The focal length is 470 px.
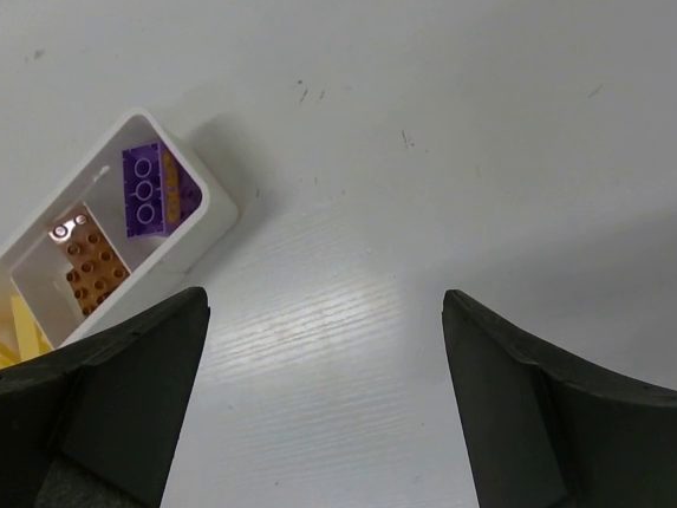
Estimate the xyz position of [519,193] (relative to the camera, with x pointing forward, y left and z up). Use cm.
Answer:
(29.7, -11.7, 3.9)

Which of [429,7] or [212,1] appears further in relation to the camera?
[212,1]

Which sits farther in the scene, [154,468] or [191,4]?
[191,4]

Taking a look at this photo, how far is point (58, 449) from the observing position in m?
0.074

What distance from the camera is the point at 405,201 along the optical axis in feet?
1.042

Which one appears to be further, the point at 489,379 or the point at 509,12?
the point at 509,12

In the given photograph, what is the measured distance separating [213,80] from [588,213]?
29.2 centimetres

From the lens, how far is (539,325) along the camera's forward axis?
28.9 cm

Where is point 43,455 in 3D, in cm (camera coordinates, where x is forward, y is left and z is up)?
(7.0, 4.4, -3.0)

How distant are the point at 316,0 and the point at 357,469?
341 mm

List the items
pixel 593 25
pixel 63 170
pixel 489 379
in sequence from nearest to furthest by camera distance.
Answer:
pixel 489 379
pixel 593 25
pixel 63 170

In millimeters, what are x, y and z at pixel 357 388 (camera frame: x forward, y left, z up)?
(320, -13, -92)

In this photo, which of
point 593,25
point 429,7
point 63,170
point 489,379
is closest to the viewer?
point 489,379

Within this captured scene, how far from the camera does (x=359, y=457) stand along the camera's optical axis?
1.039 feet

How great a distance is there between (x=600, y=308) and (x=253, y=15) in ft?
1.074

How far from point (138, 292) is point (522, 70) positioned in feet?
0.983

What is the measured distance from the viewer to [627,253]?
278 millimetres

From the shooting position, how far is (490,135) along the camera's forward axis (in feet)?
0.998

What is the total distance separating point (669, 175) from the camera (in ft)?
0.897

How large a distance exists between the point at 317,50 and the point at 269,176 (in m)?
0.101

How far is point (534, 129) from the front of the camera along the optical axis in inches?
11.67

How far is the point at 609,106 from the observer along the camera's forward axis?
11.21 inches
